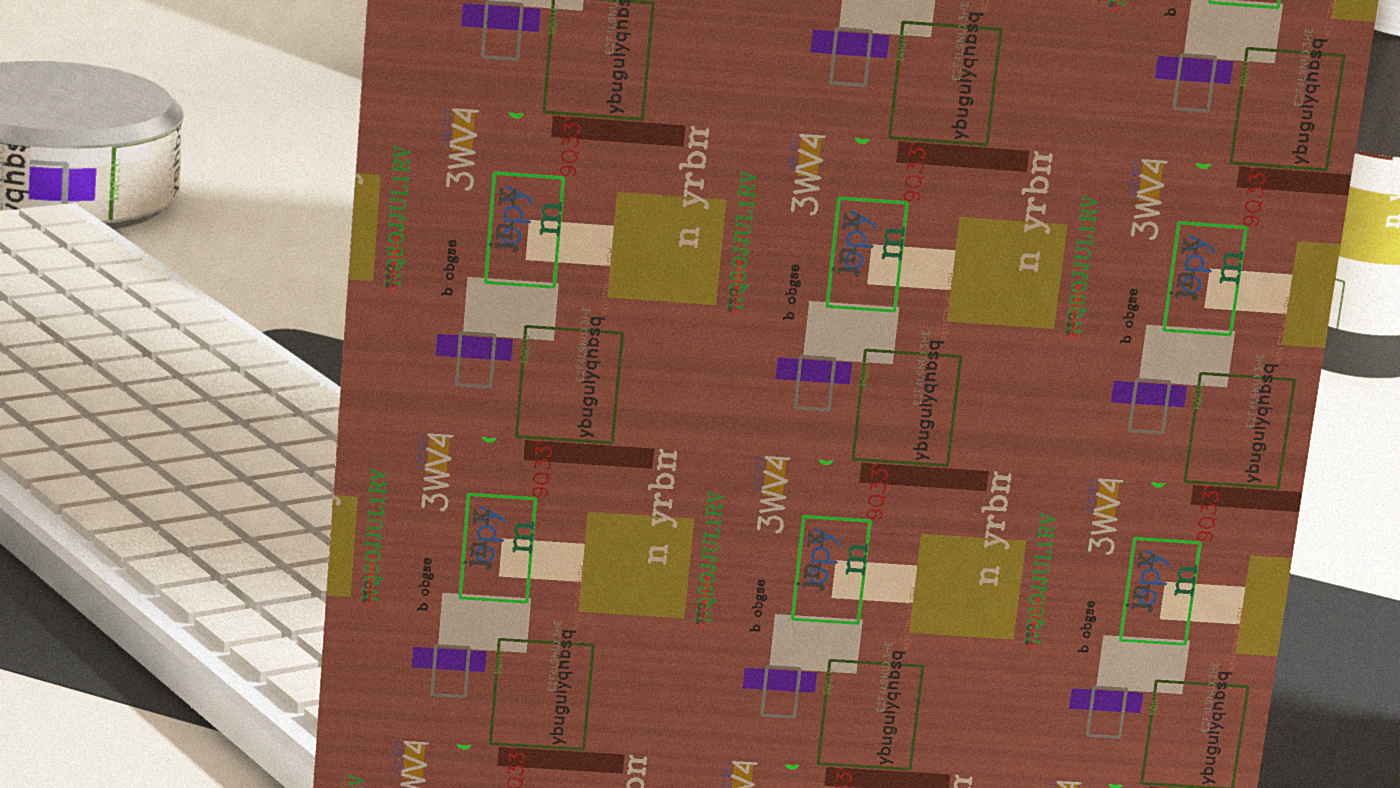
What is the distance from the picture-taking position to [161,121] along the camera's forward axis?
4.614 ft

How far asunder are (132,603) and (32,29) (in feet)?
1.85

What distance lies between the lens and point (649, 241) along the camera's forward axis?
2.743 ft

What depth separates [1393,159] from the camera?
135.7cm

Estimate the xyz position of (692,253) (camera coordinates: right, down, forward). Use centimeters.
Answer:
(-0.1, -2.7, 83.8)

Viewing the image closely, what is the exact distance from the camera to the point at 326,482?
117.1 cm

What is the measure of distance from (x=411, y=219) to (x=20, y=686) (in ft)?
0.93

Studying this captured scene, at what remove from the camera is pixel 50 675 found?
3.532ft

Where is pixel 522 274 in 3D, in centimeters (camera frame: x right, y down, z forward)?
(-3.5, -2.3, 83.7)

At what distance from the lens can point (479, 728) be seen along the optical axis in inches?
34.30

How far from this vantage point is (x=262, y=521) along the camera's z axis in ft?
3.74

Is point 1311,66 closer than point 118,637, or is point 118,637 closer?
point 1311,66

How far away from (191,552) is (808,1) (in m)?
0.35

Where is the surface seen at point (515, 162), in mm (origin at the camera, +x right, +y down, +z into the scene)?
(-36, -45, 829)

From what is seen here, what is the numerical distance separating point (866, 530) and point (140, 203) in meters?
0.59

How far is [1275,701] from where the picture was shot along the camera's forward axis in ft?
3.72

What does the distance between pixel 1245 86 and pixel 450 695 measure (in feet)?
0.66

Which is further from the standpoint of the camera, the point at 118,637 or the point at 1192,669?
the point at 118,637

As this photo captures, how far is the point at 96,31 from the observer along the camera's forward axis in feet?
5.30

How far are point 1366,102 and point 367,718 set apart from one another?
1.910 feet
